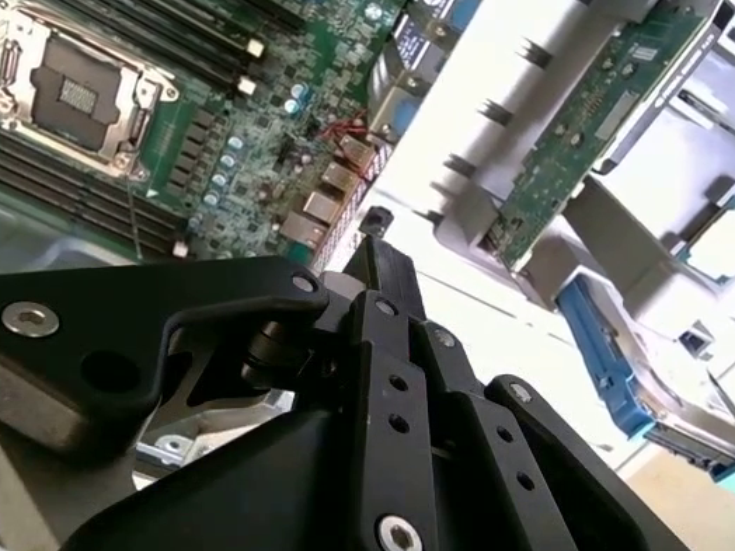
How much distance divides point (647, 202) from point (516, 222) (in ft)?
0.381

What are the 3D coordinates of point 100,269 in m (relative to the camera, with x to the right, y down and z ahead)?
(-0.041, -0.001, 0.084)

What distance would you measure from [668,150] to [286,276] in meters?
0.331

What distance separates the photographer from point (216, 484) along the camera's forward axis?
6.6cm

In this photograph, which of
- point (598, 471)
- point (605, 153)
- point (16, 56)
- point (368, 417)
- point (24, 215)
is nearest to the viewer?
point (368, 417)

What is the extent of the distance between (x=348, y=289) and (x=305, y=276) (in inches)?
0.75

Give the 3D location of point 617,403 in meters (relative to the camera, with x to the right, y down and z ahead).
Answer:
(0.126, 0.064, 0.278)

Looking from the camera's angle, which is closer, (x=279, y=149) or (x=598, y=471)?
(x=598, y=471)

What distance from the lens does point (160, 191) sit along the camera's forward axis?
0.349 metres

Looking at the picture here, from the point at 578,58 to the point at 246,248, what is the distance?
236 millimetres

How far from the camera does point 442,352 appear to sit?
0.117m

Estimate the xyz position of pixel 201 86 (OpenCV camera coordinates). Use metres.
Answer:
(-0.095, -0.108, 0.318)

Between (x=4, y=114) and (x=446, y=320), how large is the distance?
1.058 feet

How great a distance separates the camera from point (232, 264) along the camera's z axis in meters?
0.103

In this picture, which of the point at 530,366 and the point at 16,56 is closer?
the point at 16,56

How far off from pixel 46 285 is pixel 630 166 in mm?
363

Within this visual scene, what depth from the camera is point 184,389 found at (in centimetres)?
9.2

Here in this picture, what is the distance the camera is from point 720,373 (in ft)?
1.506

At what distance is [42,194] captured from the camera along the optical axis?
349mm

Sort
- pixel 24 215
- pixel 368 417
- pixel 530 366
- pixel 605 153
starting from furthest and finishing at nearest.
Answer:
pixel 530 366
pixel 24 215
pixel 605 153
pixel 368 417

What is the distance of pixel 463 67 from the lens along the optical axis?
173mm

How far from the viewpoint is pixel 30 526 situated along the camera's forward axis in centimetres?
6.0

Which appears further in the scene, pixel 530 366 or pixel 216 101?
pixel 530 366
